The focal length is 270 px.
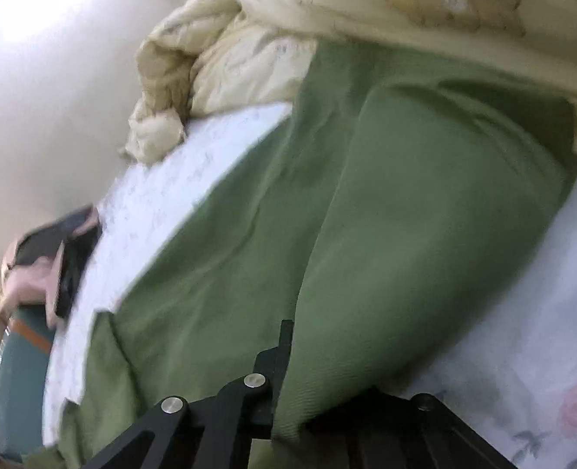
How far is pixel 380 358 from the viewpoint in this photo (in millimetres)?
72

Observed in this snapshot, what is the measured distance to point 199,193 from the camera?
30.6 centimetres

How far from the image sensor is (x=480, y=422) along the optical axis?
58 mm

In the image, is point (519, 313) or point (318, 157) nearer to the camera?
point (519, 313)

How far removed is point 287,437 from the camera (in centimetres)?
6.1

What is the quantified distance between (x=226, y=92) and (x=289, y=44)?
19.5 centimetres

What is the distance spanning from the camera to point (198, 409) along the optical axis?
65 millimetres

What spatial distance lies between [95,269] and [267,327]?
65.7 centimetres

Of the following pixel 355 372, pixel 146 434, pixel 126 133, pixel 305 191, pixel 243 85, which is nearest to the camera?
pixel 146 434

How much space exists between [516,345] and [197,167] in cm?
39.0

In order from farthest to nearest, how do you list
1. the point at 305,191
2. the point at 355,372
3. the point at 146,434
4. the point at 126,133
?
the point at 126,133
the point at 305,191
the point at 355,372
the point at 146,434

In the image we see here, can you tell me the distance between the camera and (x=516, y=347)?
2.52 inches

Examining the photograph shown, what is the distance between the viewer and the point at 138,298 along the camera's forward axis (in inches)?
8.26

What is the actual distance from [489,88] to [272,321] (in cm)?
18.2

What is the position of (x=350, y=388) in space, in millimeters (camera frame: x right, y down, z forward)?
(18, 46, 69)

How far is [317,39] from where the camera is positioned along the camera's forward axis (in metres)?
0.25

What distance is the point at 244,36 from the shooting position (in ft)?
1.31

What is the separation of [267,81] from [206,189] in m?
0.18

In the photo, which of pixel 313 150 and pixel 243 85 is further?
pixel 243 85

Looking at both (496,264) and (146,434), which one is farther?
(496,264)

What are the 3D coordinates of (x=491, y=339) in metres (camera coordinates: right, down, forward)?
(0.075, 0.037, 0.072)

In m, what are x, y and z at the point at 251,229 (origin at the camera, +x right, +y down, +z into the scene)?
(-0.026, -0.003, 0.189)
